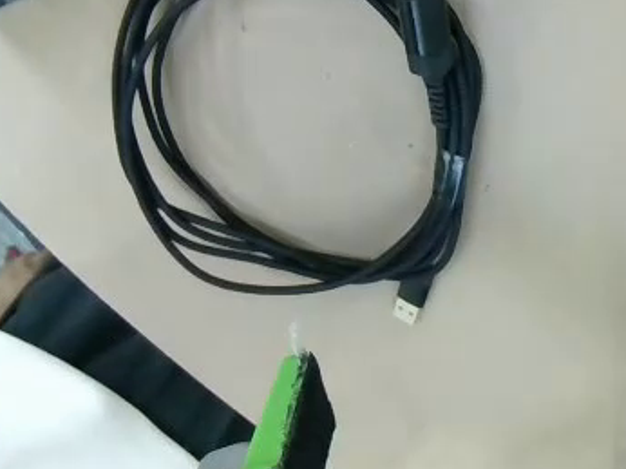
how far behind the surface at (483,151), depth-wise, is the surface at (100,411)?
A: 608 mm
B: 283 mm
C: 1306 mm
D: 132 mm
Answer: D: 132 mm
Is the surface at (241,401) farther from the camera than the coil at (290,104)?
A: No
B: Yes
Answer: B: Yes
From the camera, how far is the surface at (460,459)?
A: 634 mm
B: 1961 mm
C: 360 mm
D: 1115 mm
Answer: C: 360 mm
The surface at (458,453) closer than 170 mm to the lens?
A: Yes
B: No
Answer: B: No
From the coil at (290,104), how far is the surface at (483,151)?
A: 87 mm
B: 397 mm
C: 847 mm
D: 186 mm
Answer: A: 87 mm
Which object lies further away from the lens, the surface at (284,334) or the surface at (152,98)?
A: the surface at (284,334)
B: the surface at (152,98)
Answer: A: the surface at (284,334)
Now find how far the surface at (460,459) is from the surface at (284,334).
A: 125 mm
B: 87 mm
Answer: A: 125 mm
